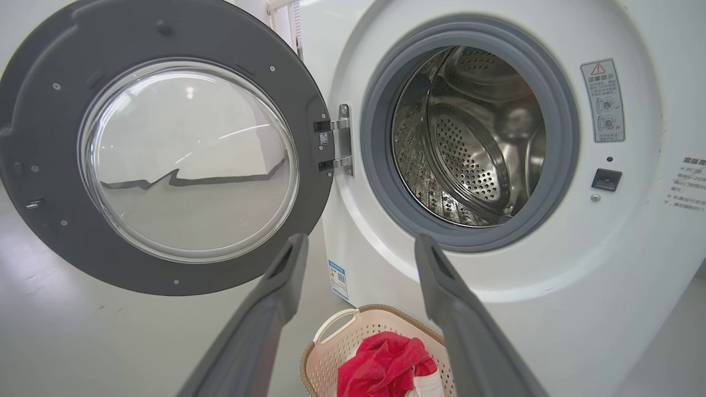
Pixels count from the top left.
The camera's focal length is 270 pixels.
The camera sees the white washing machine at pixel <551, 265> at a depth of 35.1 cm.
The distance from the camera to the spot at <625, 97> is 25.0 cm.
A string stretched from the spot at <654, 162> to the white washing machine at pixel <551, 265> would measure 16.6 cm.
The image puts the spot at <568, 226> at a depth of 32.6 cm.
The cream basket at pixel <336, 352> has a depth from the camera of 51.4 cm.
Judging by eye, the spot at <166, 365> is 61.5 cm from the camera.
Measured from the camera, the spot at <444, 44> is 35.4 cm away.
The z-distance from the camera to the spot at <654, 162> is 24.3 cm.
